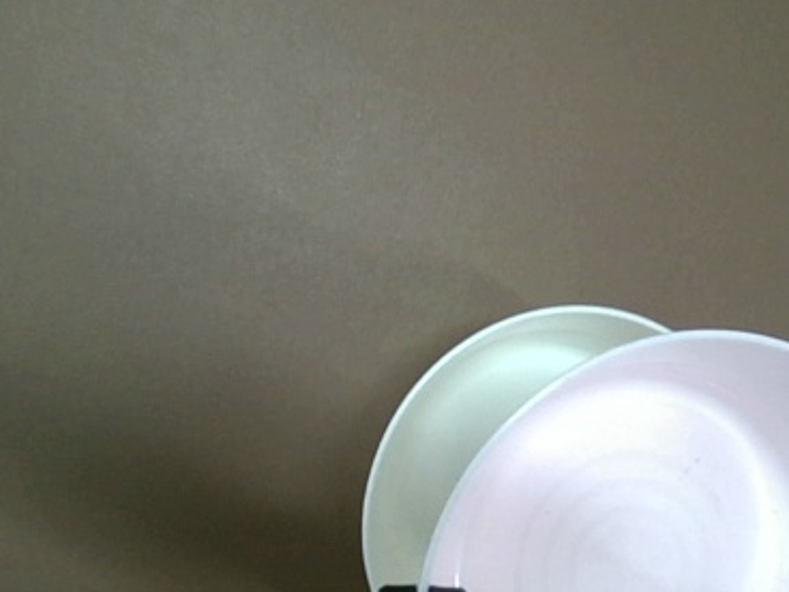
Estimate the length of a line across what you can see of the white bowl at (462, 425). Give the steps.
Real span ~ 10.1 cm
Edges: (363, 535), (590, 308)
Apparent span = sqrt((590 - 363)**2 + (535 - 308)**2) = 321 px
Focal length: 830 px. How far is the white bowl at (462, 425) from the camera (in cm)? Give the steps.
Distance from the camera = focal length * real span / apparent span = 830 * 10.1 / 321 = 26.1 cm
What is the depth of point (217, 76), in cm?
24.8
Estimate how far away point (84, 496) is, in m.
0.25
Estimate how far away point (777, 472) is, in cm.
19.4
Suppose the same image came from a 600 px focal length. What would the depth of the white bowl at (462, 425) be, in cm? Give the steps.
Distance from the camera = focal length * real span / apparent span = 600 * 10.1 / 321 = 18.9 cm
